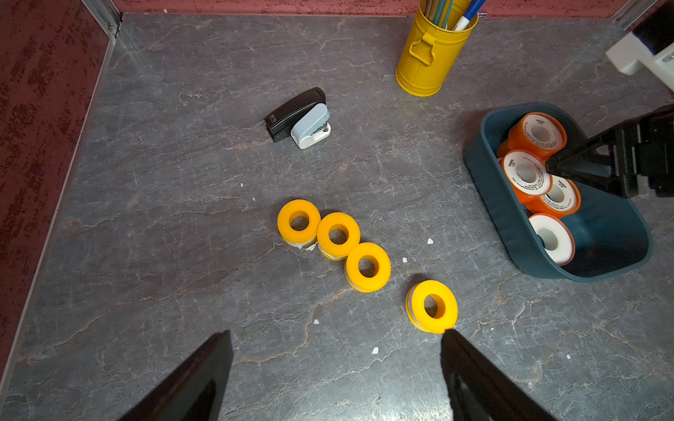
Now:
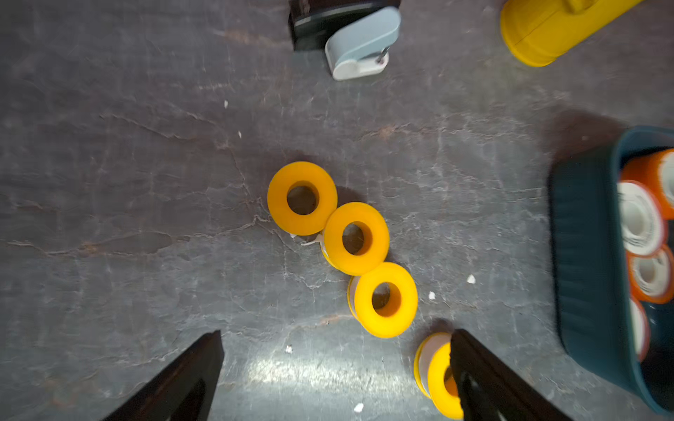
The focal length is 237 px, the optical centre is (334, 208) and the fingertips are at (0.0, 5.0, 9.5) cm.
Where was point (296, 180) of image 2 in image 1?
[292, 211]
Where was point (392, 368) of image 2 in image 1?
[391, 316]
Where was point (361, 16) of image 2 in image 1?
[305, 112]
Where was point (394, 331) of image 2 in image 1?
[379, 284]
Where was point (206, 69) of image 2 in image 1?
[226, 170]
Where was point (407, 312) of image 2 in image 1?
[385, 269]
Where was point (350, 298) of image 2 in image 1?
[346, 275]
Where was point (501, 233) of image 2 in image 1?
[441, 204]
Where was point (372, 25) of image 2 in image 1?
[312, 115]
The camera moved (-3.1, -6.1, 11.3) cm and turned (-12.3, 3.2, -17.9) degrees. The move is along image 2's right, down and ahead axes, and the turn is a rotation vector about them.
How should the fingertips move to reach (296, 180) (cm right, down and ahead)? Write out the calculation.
In image 1: (292, 211)
Lens distortion: small
Without the rotation = (292, 211) rotated by (12.3, -3.2, 17.9) degrees = (286, 144)
Shift in y = 144 - 180 = -36 px
Pixels from centre = 144 - 208 = -64 px
Depth = (focal length × move down - pixels from centre × move ahead) / shift = (237 × (-6.1) - (-64) × 11.3) / (-36) = (-1445.7 - (-723.2)) / (-36) = -722.5 / (-36) = 20.1 cm
Right of the camera = (x - centre x) × depth / focal length = (296 - 334) × 20.1 / 237 = -3.2 cm
Down from the camera = (y - centre y) × depth / focal length = (180 - 208) × 20.1 / 237 = -2.4 cm
Offset = (right, down, depth) - fingertips = (-3.2, -2.4, 20.1) - (0.0, 5.0, 9.5) = (-3.2, -7.4, 10.6) cm
Would closing now pinch that exact spot? no
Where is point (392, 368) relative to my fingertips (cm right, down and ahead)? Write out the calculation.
In image 1: (391, 316)
Lens distortion: small
Without the rotation = (391, 316) rotated by (12.3, -3.2, 17.9) degrees = (348, 268)
Shift in y = 268 - 368 = -100 px
Pixels from centre = 268 - 208 = 60 px
Depth = (focal length × move down - pixels from centre × move ahead) / shift = (237 × (-6.1) - 60 × 11.3) / (-100) = (-1445.7 - 678) / (-100) = -2123.7 / (-100) = 21.2 cm
Right of the camera ≈ 5.2 cm
Down from the camera ≈ 13.4 cm
Offset = (right, down, depth) - fingertips = (5.2, 13.4, 21.2) - (0.0, 5.0, 9.5) = (5.2, 8.4, 11.7) cm
Would closing now pinch that exact spot? no
